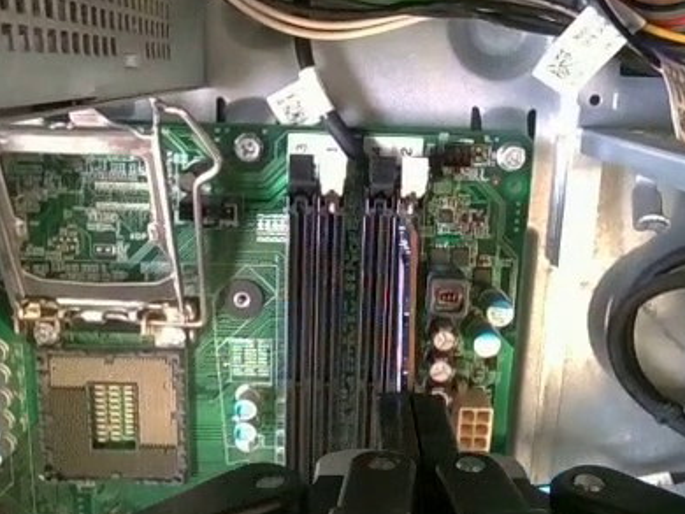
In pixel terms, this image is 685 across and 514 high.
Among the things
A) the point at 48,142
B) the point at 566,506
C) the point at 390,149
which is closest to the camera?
the point at 566,506

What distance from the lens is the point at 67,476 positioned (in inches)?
8.30

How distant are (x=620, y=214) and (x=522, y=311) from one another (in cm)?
4.2

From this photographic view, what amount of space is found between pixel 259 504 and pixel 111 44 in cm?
7.7

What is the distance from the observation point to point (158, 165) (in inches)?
6.61

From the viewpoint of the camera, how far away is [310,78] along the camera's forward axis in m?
0.180

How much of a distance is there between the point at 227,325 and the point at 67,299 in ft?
0.144

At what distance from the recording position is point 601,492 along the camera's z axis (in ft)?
0.356

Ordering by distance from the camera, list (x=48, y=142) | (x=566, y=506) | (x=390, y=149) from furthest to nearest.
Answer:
(x=390, y=149), (x=48, y=142), (x=566, y=506)

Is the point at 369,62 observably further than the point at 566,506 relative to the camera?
Yes

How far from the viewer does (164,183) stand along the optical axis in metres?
0.170

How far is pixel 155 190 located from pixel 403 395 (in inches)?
3.10

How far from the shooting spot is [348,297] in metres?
0.195

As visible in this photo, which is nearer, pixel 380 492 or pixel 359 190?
pixel 380 492

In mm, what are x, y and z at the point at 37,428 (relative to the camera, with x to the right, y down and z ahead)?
(-90, 51, 209)

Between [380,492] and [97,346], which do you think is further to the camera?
[97,346]

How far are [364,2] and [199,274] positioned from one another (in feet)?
0.278

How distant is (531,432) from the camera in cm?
22.5

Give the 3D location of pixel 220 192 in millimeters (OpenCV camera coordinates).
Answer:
(-33, -18, 191)

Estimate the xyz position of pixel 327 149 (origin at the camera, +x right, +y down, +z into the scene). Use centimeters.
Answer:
(-0.4, -2.9, 18.6)

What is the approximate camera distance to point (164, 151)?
0.548ft

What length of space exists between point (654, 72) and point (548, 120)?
3.0 centimetres

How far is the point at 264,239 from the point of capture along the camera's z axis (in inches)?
7.65
